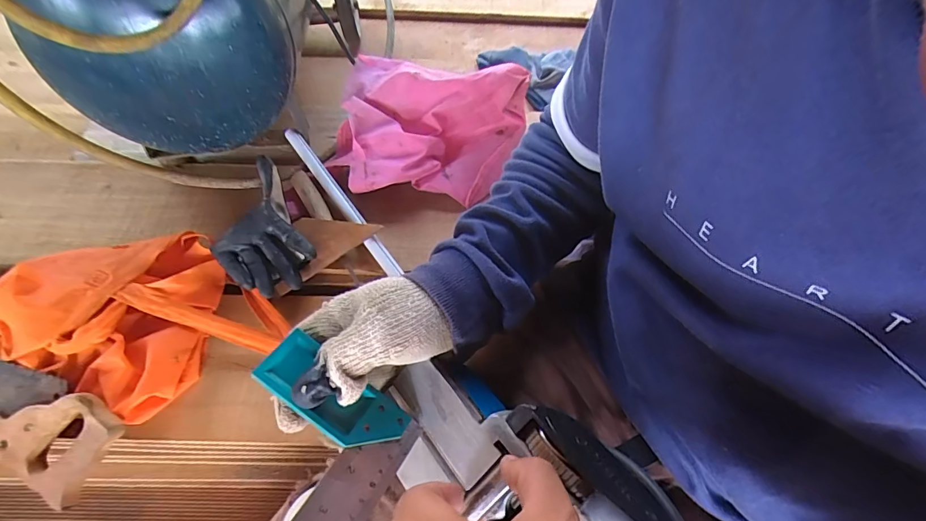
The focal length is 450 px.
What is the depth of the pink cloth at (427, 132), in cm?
66.2
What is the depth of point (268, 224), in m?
0.566
